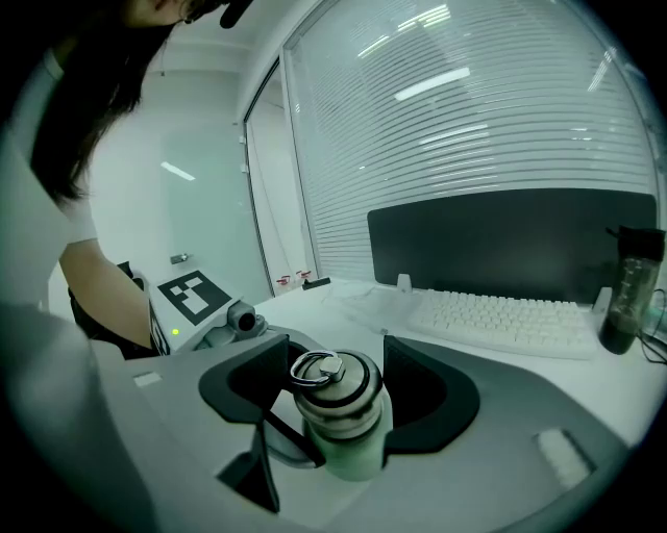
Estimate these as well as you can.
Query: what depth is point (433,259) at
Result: 35.6 cm
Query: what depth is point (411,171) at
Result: 36.5 cm
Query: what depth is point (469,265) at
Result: 29.2 cm
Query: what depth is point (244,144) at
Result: 121.4 cm
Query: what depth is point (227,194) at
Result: 121.5 cm
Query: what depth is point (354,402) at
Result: 6.5 cm
